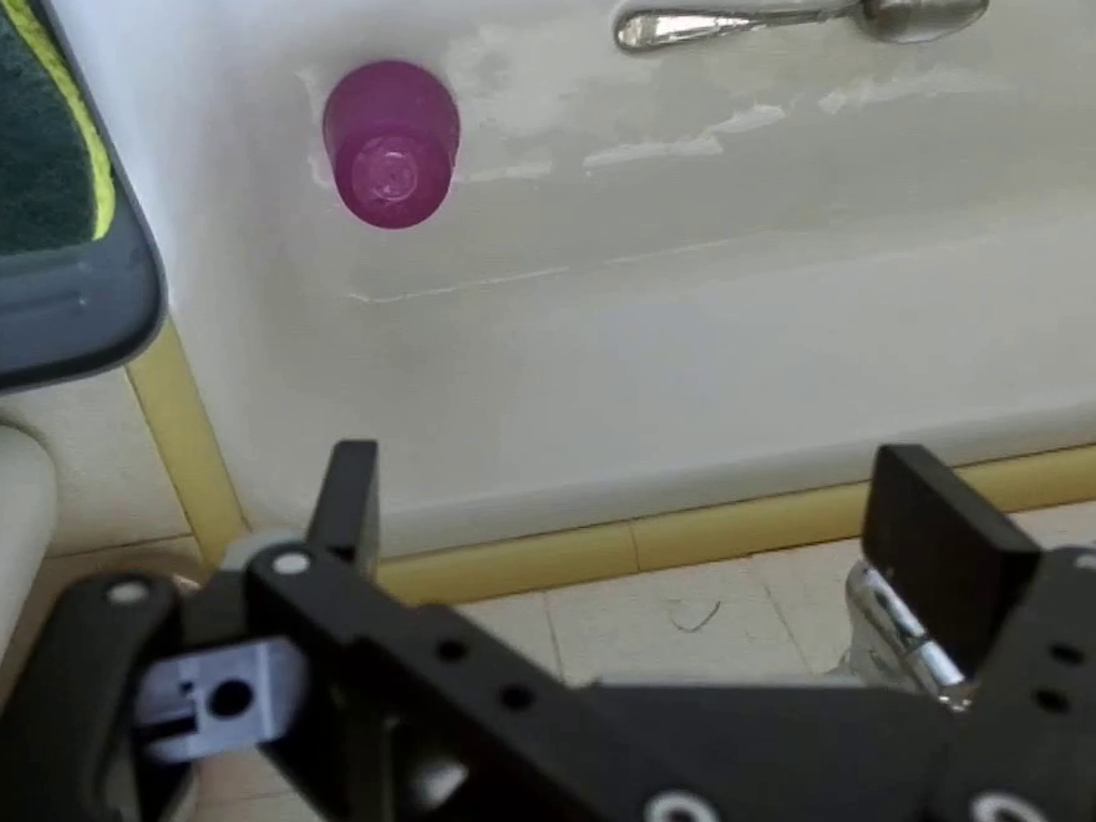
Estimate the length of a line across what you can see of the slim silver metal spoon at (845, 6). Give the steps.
Actual span: about 18.9 cm
Edges: (627, 14), (989, 1)
Span in the image = sqrt((989 - 627)^2 + (14 - 1)^2) = 362 px
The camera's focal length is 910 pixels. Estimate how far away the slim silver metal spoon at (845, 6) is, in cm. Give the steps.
Distance from the camera = focal length * actual span / span in the image = 910 * 18.9 / 362 = 47.5 cm
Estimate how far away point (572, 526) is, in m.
0.483
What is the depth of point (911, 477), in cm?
14.5
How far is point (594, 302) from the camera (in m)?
0.556
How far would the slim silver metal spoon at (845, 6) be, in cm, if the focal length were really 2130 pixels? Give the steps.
Distance from the camera = focal length * actual span / span in the image = 2130 * 18.9 / 362 = 111.2 cm
